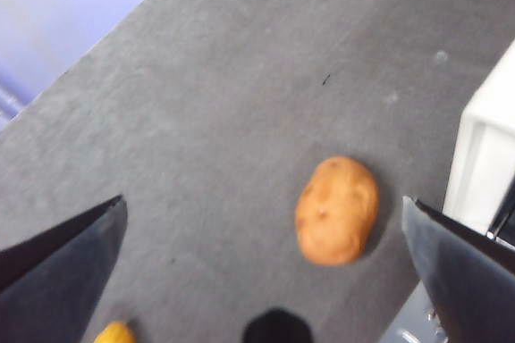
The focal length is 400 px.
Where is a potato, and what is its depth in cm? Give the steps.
Pixel: (337, 208)
Opposite edges: (315, 262), (357, 161)
Size in the image = √((357 - 315)² + (262 - 161)²) = 109 px
Physical size ≈ 8.8 cm
Distance from the camera = focal length · physical size / size in the image = 400 · 8.8 / 109 = 32.3 cm
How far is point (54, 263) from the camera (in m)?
0.09
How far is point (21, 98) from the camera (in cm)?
113.3
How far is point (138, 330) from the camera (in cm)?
34.7
